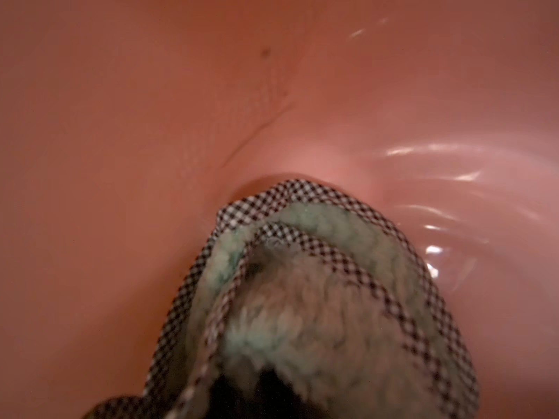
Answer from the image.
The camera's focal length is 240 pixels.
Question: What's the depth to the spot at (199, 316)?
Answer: around 8.0 centimeters

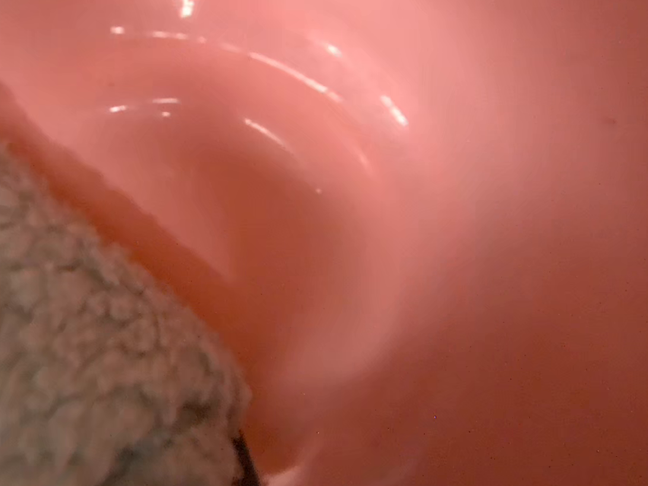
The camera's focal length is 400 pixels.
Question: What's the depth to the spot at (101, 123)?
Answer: around 6.5 centimeters

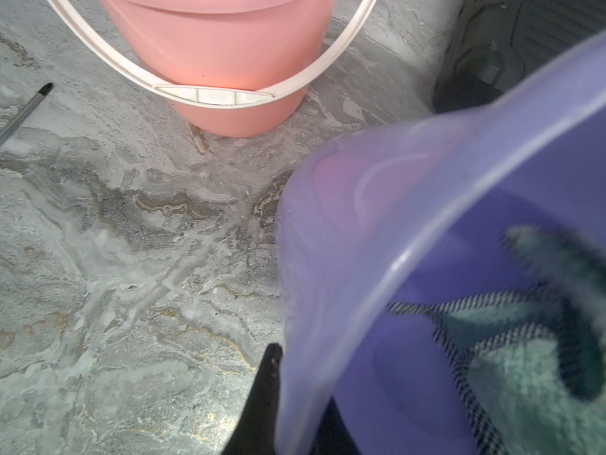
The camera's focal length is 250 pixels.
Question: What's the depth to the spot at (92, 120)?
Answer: around 25.2 centimeters

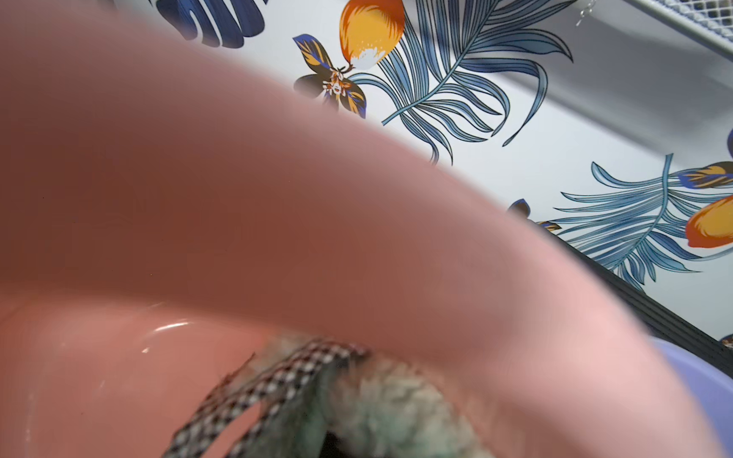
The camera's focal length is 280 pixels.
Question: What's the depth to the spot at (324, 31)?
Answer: around 36.4 centimeters

